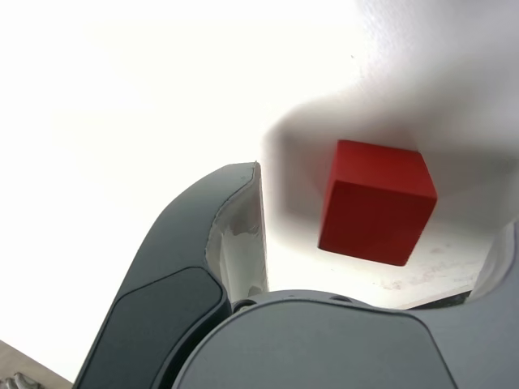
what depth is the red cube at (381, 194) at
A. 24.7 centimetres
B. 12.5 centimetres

B

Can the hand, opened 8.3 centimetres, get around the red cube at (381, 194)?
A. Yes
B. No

A

